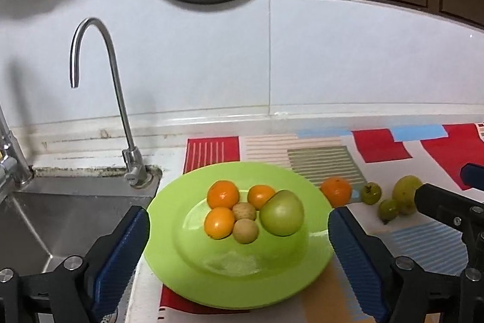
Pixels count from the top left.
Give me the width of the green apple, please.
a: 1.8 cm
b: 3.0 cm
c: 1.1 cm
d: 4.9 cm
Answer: d: 4.9 cm
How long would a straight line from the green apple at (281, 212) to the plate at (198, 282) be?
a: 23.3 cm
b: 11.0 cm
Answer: b: 11.0 cm
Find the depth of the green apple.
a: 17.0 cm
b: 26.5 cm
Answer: b: 26.5 cm
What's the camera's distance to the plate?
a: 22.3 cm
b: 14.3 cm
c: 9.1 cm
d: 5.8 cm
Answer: a: 22.3 cm
